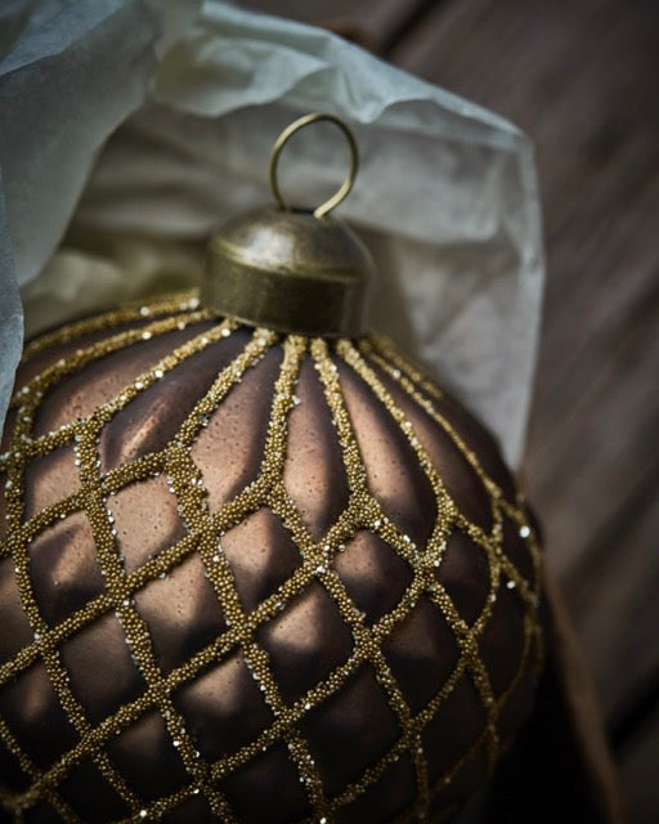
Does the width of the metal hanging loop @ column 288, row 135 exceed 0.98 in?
no

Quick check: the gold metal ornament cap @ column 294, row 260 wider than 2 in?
no

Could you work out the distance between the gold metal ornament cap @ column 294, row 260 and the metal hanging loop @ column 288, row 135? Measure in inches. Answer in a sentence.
The distance separating the gold metal ornament cap @ column 294, row 260 and the metal hanging loop @ column 288, row 135 is roughly 0.7 in.

